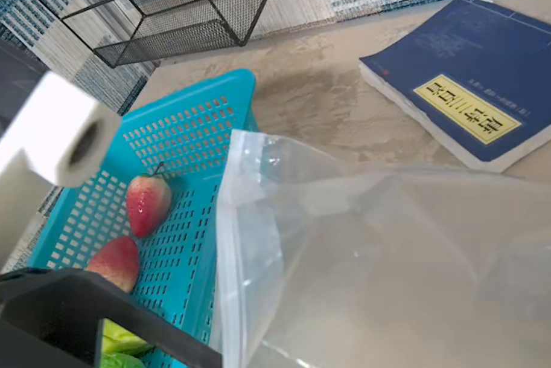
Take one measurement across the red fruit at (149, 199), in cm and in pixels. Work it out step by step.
Real size: about 6.8 cm
Endpoints: (149, 176), (149, 234)
Size in the image = 234 - 176 = 58 px
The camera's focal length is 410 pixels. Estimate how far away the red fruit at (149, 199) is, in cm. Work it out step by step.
Distance = focal length * real size / size in the image = 410 * 6.8 / 58 = 48.1 cm
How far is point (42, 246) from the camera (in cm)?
45.7
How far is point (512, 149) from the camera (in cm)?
30.1
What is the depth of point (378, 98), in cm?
43.2
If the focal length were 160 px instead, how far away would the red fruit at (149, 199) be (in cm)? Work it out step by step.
Distance = focal length * real size / size in the image = 160 * 6.8 / 58 = 18.8 cm
